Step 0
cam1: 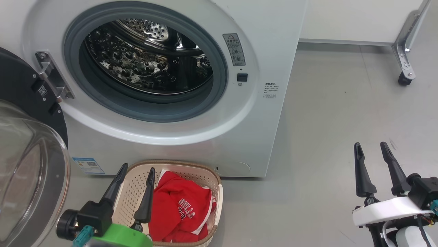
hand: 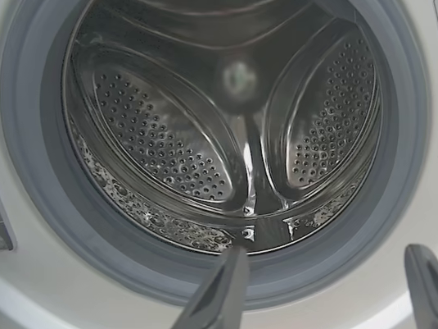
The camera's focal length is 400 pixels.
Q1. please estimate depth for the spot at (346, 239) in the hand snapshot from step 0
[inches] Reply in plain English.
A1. Approximately 14.0 in.

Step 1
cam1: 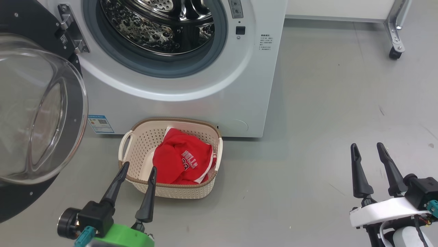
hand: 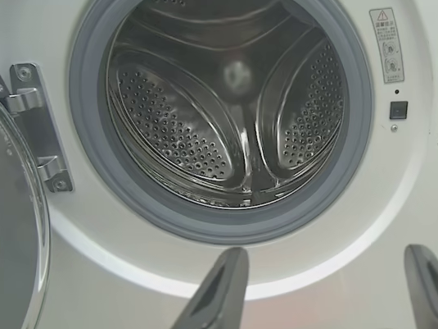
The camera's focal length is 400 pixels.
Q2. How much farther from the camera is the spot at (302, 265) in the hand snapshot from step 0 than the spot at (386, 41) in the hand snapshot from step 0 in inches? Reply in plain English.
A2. Looks like 3.3 in.

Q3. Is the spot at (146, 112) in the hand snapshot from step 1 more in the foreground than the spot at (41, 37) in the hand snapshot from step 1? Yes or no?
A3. No

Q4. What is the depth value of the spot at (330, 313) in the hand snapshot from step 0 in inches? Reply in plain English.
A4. Somewhere near 14.5 in.

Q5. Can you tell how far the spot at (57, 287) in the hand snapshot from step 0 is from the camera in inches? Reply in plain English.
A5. 14.7 in or so.

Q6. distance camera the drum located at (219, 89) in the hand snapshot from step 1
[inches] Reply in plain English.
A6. The depth is 20.5 in.

